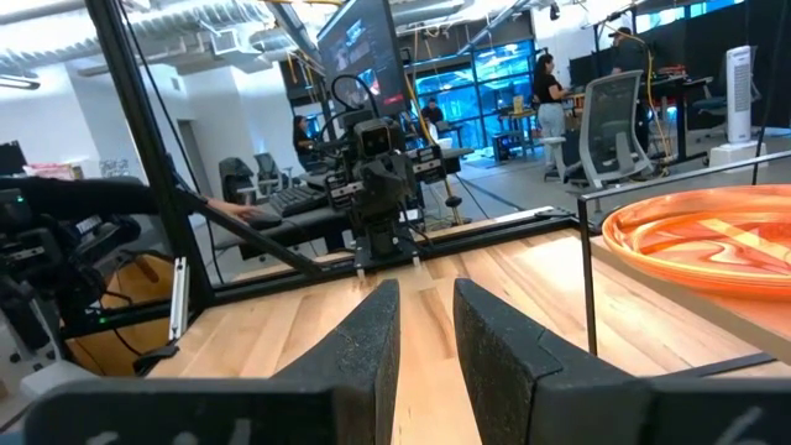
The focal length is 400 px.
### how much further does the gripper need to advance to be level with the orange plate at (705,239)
13.7 cm

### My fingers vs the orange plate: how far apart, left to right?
18.6 cm to the right

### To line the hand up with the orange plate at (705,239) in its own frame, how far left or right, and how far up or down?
18.6 cm to the right, 4.0 cm down

